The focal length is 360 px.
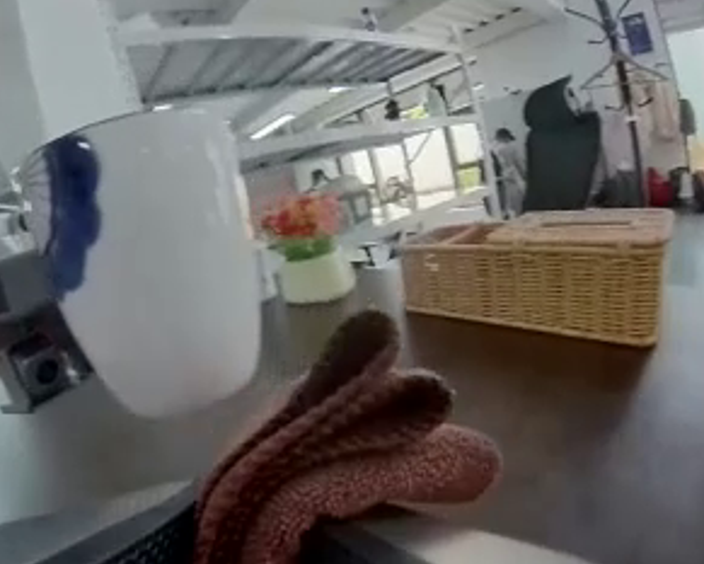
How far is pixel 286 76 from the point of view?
73.11 inches

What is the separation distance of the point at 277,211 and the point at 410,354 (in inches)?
12.92

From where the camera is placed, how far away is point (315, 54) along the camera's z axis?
1633 mm

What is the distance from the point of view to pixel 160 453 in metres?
0.28

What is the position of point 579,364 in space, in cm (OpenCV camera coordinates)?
(21.2, 7.2, 32.5)

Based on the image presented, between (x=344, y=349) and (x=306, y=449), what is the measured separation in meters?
0.02

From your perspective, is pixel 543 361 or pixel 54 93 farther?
pixel 54 93

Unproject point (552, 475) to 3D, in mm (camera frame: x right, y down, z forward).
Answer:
(135, 119, 215)

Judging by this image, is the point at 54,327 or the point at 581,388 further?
the point at 581,388

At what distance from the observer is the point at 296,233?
58.7 centimetres

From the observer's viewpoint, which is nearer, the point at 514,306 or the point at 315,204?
the point at 514,306

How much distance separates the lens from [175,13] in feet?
7.72

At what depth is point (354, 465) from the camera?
7.4 centimetres

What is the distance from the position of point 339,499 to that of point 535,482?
203mm

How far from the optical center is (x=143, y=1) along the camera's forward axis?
2.03 metres

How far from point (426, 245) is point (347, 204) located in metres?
1.24

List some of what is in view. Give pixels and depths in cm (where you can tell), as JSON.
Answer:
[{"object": "mug", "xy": [163, 294]}, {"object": "folded reddish-brown cloth", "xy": [291, 497], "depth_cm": 6.8}]

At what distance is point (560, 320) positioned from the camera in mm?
377
